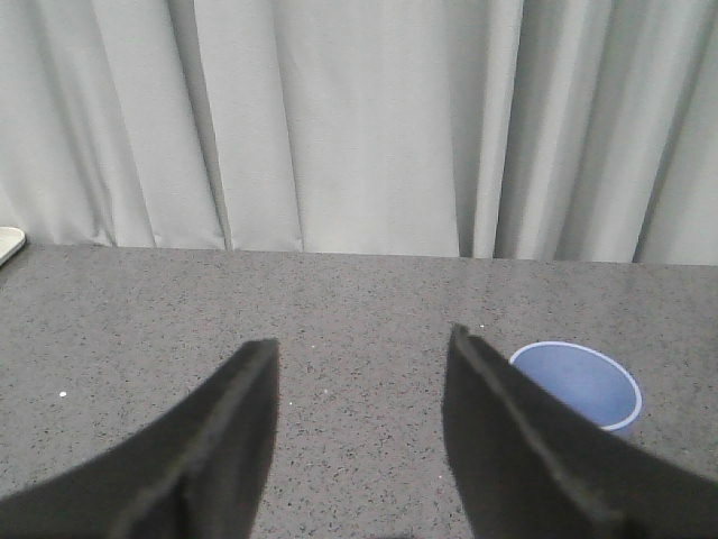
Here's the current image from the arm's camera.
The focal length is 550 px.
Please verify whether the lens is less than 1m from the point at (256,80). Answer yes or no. yes
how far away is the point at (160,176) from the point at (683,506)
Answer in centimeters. 64.3cm
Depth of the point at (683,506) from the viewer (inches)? 2.4in
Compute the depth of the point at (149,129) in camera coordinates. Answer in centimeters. 60.6cm
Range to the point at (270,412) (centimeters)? 10.4cm
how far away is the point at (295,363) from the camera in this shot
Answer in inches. 20.0in
